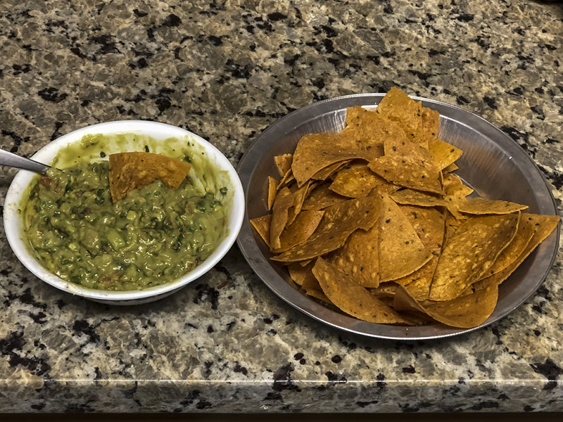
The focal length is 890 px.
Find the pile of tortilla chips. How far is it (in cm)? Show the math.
Location: (394, 221)
Edges: (269, 176), (512, 269)
Apparent span = √((512 − 269)² + (269 − 176)²) = 260 px
Actual span ≈ 19.1 cm
Depth = focal length × actual span ÷ apparent span = 890 × 19.1 ÷ 260 = 65.4 cm
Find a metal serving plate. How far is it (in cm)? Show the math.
Location: (476, 169)
Edges: (245, 197), (555, 209)
Apparent span = √((555 − 245)² + (209 − 197)²) = 310 px
Actual span ≈ 24.4 cm
Depth = focal length × actual span ÷ apparent span = 890 × 24.4 ÷ 310 = 70.1 cm
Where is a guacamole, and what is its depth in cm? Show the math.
Location: (119, 228)
Edges: (24, 221), (221, 234)
Apparent span = √((221 − 24)² + (234 − 221)²) = 197 px
Actual span ≈ 13.3 cm
Depth = focal length × actual span ÷ apparent span = 890 × 13.3 ÷ 197 = 60.1 cm
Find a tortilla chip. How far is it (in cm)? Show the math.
Location: (335, 229)
Edges: (274, 260), (376, 201)
Apparent span = √((376 − 274)² + (260 − 201)²) = 118 px
Actual span ≈ 8.5 cm
Depth = focal length × actual span ÷ apparent span = 890 × 8.5 ÷ 118 = 64.1 cm
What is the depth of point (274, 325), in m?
0.61
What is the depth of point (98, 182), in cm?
62.8
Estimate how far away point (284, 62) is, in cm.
80.0
